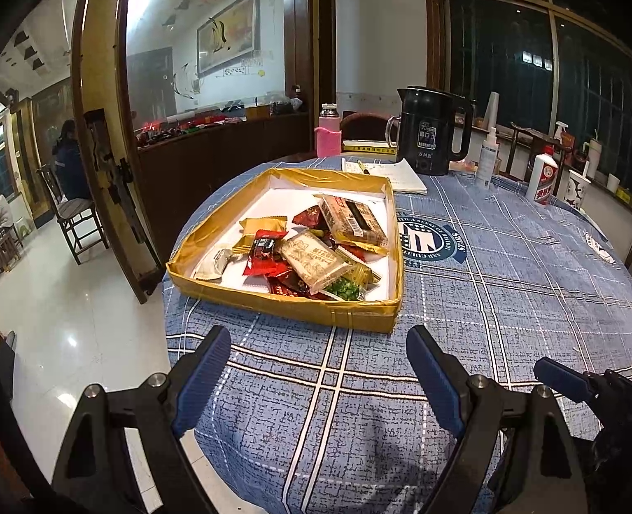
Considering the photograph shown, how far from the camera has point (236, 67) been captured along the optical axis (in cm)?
119.3

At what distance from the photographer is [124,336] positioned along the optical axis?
1.05 meters

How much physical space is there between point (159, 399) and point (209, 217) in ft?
0.88

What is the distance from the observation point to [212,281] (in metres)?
0.26

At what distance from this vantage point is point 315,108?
163.7cm

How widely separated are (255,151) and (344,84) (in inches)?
39.82

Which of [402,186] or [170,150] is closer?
[402,186]

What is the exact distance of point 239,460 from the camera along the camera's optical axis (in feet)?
0.42

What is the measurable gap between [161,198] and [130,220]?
204mm

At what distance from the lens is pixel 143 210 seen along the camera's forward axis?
1068 mm

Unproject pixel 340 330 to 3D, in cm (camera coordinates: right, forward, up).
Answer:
(2.2, 21.4, -6.4)

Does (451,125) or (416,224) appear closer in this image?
(416,224)

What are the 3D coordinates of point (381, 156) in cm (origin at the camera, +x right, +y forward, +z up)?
(20.9, 74.6, 32.2)

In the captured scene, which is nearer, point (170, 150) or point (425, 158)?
point (425, 158)

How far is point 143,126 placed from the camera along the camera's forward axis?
96.9cm

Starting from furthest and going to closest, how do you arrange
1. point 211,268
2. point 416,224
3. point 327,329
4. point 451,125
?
point 451,125, point 416,224, point 211,268, point 327,329

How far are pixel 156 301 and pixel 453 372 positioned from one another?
157.8 cm

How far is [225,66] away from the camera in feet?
3.74

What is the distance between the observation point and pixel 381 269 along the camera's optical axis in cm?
27.2

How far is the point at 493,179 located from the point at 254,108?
135.6 cm

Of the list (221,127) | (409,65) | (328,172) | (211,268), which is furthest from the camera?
(409,65)

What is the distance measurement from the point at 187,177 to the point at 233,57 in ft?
2.69

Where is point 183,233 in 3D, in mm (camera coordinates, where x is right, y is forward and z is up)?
(-243, 421, 44)
